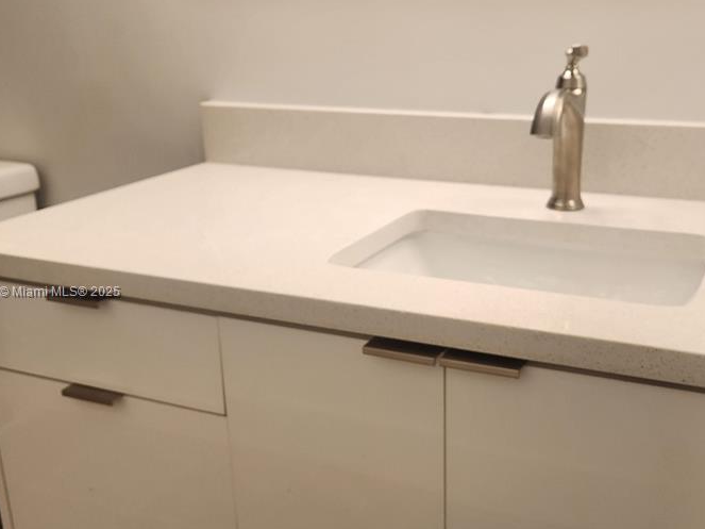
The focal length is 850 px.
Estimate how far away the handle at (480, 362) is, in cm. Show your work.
Opposite edges: (438, 358), (522, 371)
True span ≈ 7.9 cm
Apparent span = sqrt((522 - 438)^2 + (371 - 358)^2) = 85 px
Depth = focal length * true span / apparent span = 850 * 7.9 / 85 = 79.0 cm
